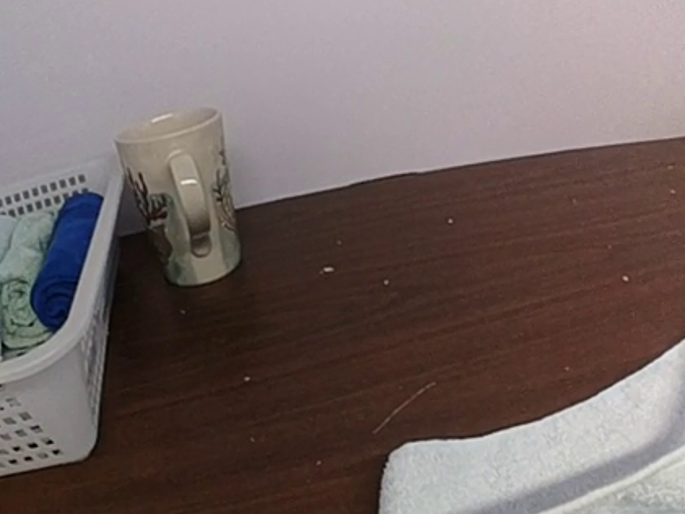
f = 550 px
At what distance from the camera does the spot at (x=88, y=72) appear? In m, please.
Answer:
roughly 0.501 m
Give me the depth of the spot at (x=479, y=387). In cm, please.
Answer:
roughly 32.5 cm
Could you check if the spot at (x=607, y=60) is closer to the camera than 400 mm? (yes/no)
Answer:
no
